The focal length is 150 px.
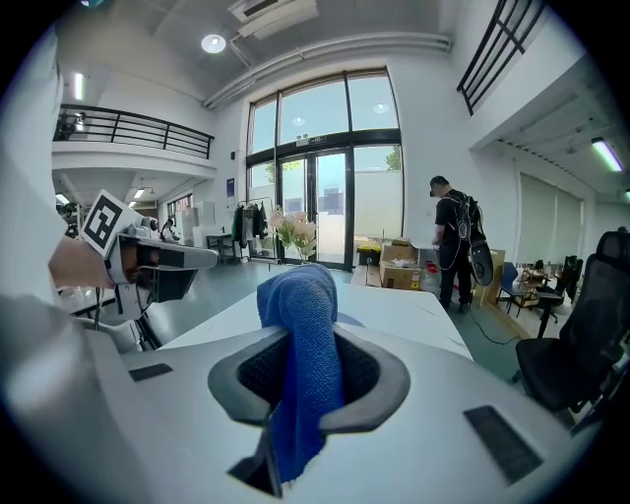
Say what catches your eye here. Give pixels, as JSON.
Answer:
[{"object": "cloth", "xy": [298, 305]}]

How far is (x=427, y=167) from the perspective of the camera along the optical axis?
1.828 m

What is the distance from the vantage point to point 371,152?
7.856ft

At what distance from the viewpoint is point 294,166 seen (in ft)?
9.600

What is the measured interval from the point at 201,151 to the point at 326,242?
4225 millimetres

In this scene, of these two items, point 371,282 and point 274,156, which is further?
point 274,156

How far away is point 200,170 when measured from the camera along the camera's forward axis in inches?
120.17

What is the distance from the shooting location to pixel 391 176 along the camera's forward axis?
2.343 metres

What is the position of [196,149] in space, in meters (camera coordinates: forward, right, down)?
(2.956, -3.156, -2.738)

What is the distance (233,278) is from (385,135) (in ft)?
12.873

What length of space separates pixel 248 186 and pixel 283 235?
11.983ft

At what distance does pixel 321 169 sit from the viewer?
2.771 meters

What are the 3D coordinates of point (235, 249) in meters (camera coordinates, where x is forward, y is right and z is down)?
(3.535, -1.953, -0.008)

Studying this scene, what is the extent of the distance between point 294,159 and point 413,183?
2359 millimetres

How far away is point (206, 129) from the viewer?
299.0 centimetres

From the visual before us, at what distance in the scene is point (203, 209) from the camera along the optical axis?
3.371 m

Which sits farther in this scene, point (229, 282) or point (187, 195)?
point (187, 195)

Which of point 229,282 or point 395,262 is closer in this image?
point 395,262
